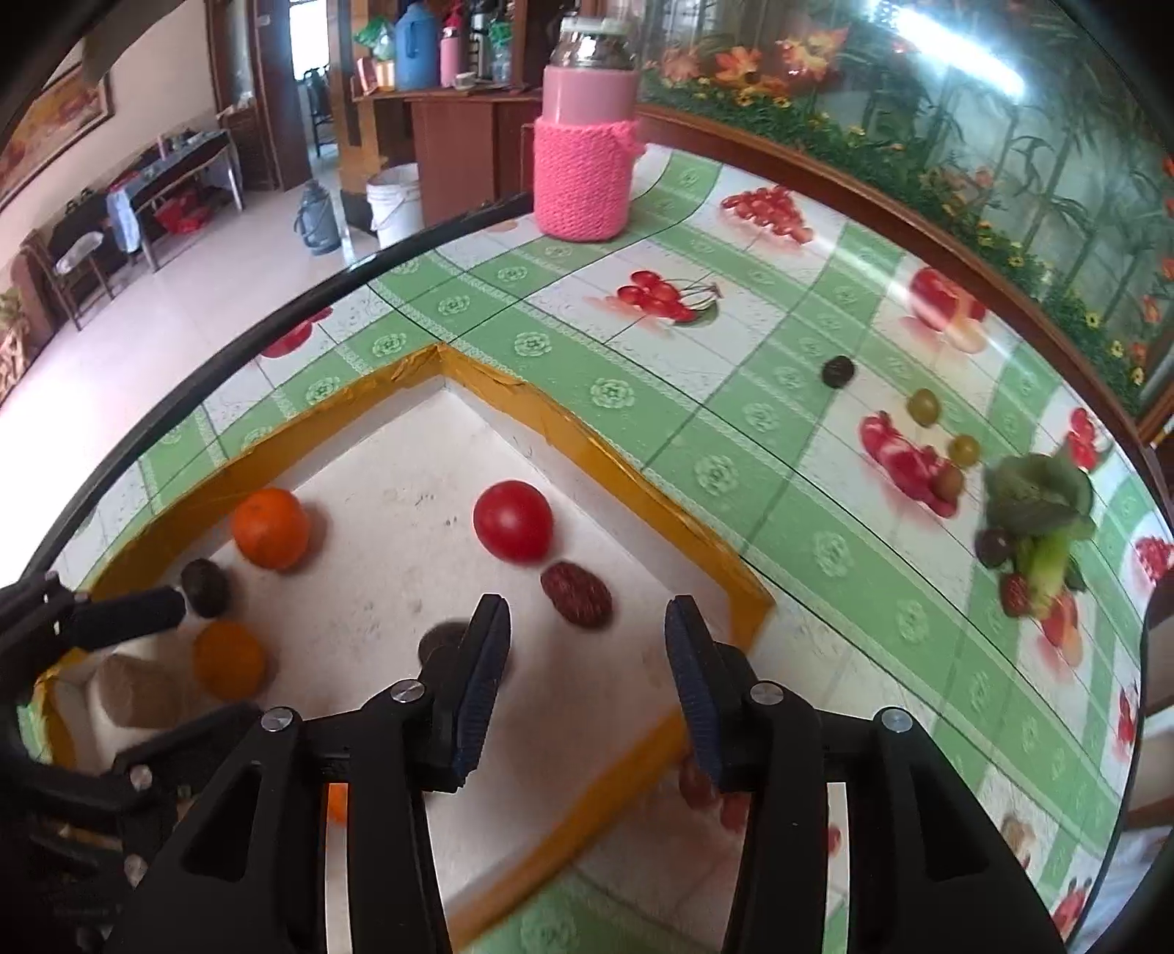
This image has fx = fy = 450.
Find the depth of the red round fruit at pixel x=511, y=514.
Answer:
0.157 m.
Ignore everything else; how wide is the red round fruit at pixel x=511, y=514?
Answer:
0.029 m.
